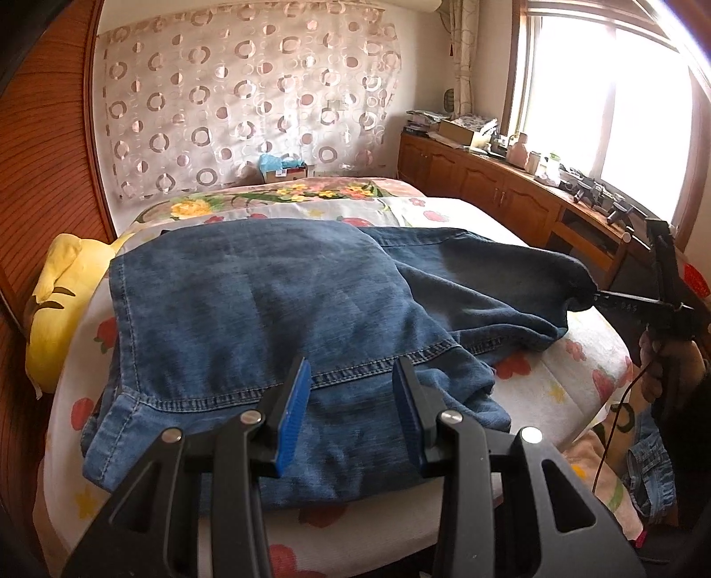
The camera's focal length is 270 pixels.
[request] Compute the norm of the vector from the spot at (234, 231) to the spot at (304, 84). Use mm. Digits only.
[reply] 1945
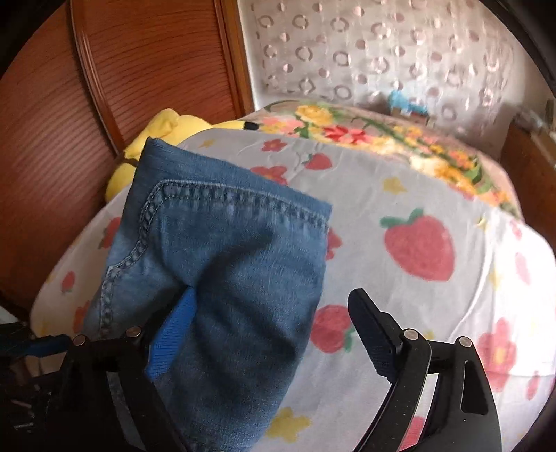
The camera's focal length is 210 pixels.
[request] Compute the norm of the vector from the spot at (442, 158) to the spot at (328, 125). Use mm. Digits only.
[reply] 576
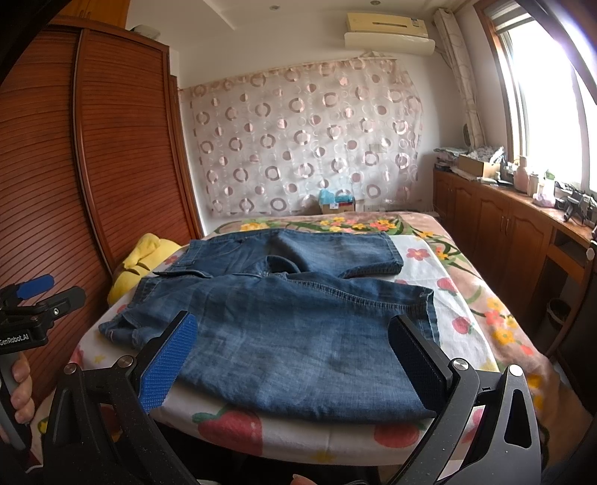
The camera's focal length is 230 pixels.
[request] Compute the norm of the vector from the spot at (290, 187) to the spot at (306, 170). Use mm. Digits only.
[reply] 224
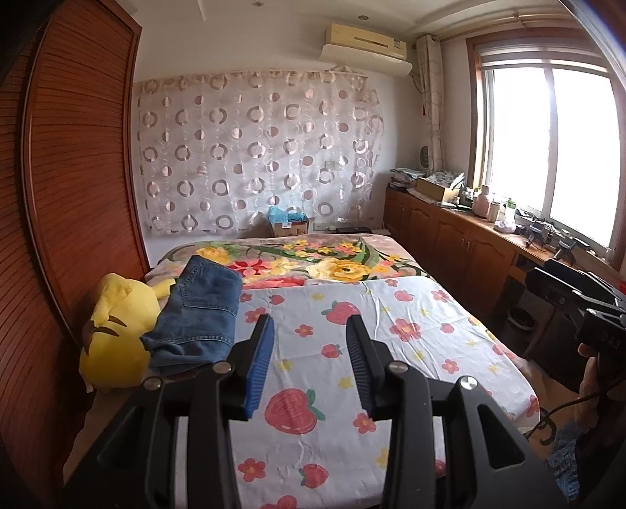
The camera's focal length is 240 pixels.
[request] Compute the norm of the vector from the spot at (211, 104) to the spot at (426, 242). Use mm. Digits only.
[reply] 2143
